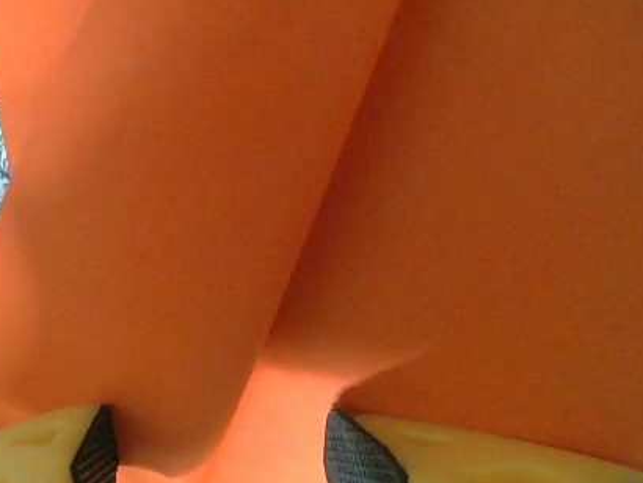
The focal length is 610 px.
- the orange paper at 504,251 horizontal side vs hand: Right.
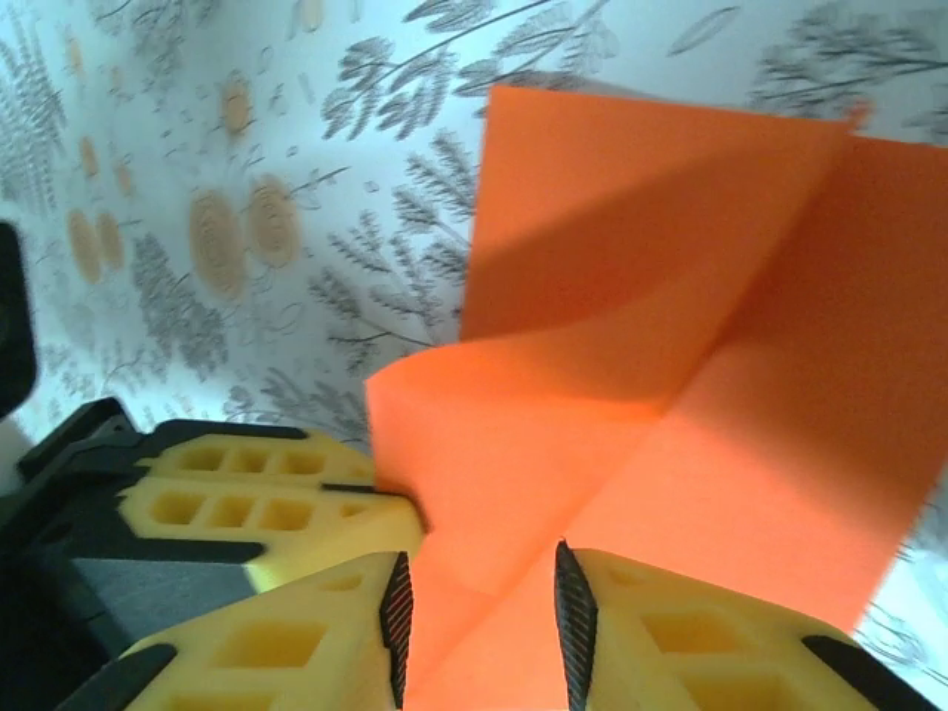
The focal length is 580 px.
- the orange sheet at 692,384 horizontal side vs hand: Right.
